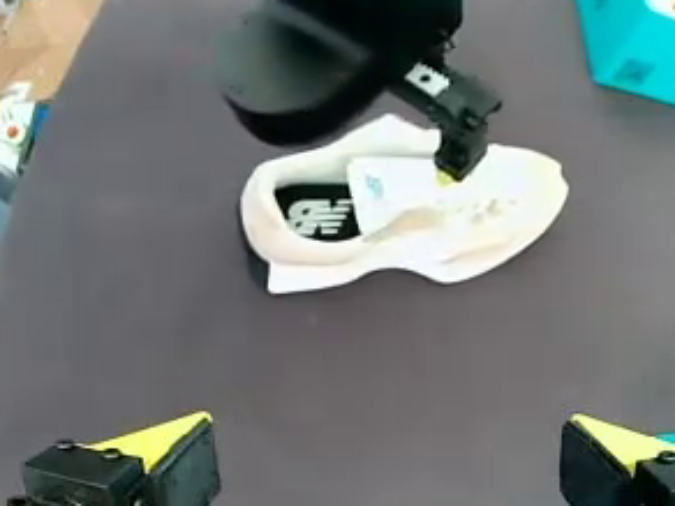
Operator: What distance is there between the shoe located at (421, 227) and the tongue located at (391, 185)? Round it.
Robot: The segment joining the shoe located at (421, 227) and the tongue located at (391, 185) has a length of 4 cm.
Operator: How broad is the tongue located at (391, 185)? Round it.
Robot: The width across the tongue located at (391, 185) works out to 7 cm.
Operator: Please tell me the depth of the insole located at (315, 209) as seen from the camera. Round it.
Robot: The depth of the insole located at (315, 209) is 40 cm.
